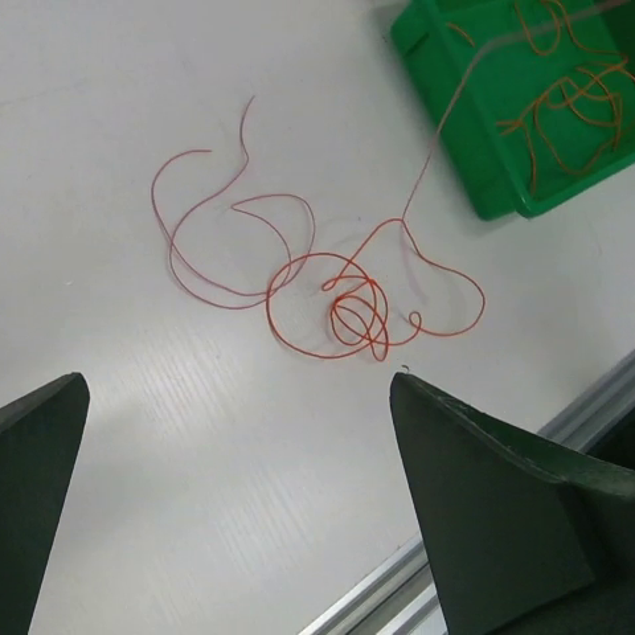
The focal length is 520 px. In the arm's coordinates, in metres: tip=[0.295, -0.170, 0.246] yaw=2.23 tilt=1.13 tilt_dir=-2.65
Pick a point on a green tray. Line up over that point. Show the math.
Green tray: at (491, 162)
Where the gripper would land: (129, 416)
Gap right in the picture: about 0.316 m
Gap up in the picture: about 0.235 m
Picture right, in the arm's axes = (cos(yaw), sin(yaw)) = (cos(2.23), sin(2.23)) = (-0.612, 0.790)
Picture up, in the arm's axes = (-sin(yaw), cos(yaw)) = (-0.790, -0.612)
Move = gap right * picture right + gap up * picture up = 0.316 * (-0.612, 0.790) + 0.235 * (-0.790, -0.612) = (-0.379, 0.106) m
Goal = tip + move = (0.295, -0.170) + (-0.379, 0.106) = (-0.084, -0.064) m
Distance to move = sqrt((-0.379)^2 + 0.106^2) = 0.394 m
Lined up before moving (within 0.02 m)? 0.394 >= 0.02, so no
